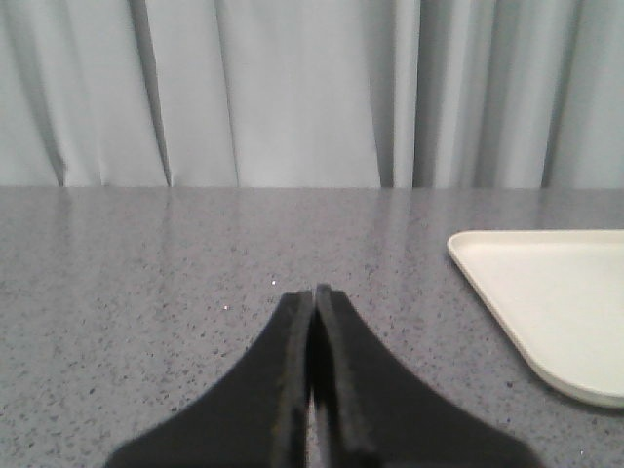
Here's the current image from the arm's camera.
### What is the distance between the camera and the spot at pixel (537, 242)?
Estimated at 43.5 cm.

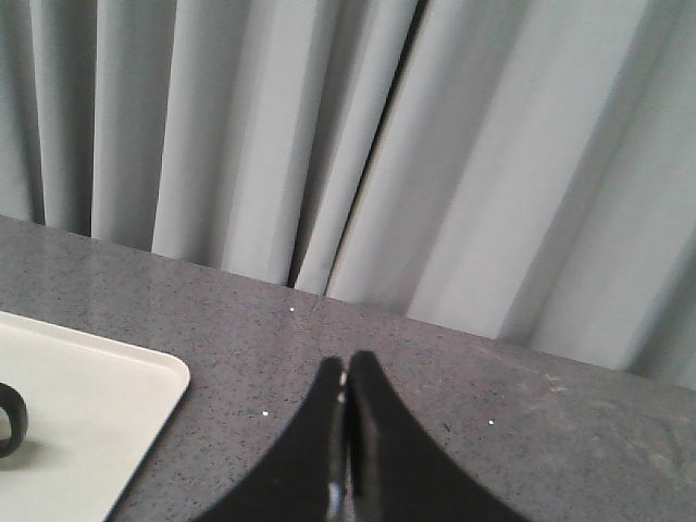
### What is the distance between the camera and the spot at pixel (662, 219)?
Estimated at 63.2 cm.

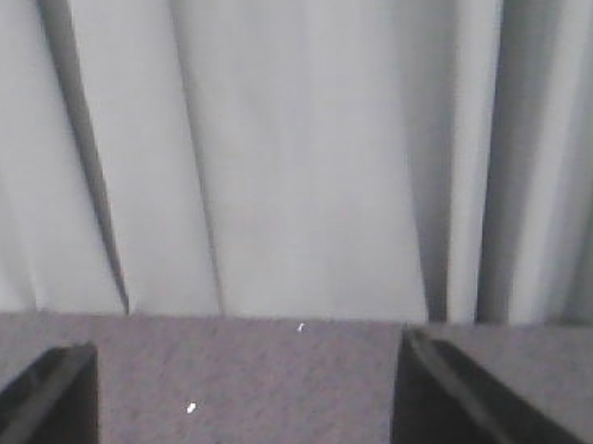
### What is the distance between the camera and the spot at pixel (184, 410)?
Estimated at 64.6 cm.

